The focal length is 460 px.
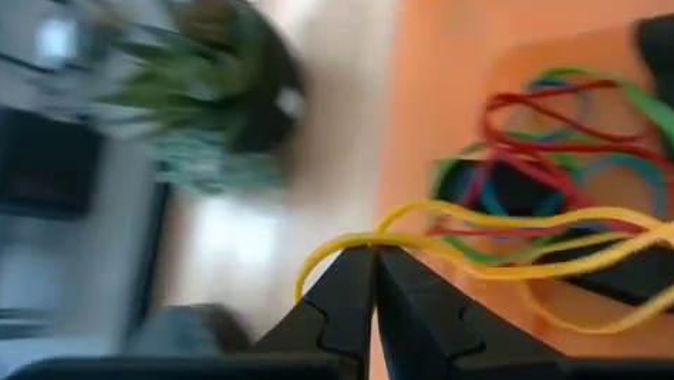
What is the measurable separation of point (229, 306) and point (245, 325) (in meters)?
0.021

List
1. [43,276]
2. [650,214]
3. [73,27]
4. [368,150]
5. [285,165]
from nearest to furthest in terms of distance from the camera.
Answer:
[650,214], [368,150], [285,165], [43,276], [73,27]

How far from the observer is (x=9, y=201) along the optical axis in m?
2.139

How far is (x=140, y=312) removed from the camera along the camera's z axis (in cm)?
36.9

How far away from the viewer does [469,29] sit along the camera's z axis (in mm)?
216

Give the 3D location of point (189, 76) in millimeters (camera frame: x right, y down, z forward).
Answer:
(-72, -56, 223)

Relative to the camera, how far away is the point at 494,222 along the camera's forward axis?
17.5 cm

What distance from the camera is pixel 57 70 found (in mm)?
2918

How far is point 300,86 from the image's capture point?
0.301 metres

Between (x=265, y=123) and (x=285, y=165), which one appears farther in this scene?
(x=285, y=165)

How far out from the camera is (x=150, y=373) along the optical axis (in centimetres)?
3.5

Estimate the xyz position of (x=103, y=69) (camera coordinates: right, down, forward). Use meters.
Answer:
(-1.330, -0.687, 2.571)

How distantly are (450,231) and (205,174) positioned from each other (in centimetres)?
16.0

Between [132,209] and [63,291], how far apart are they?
750mm

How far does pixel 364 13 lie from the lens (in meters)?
0.293

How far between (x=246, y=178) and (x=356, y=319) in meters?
0.232

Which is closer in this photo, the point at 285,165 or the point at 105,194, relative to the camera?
the point at 285,165
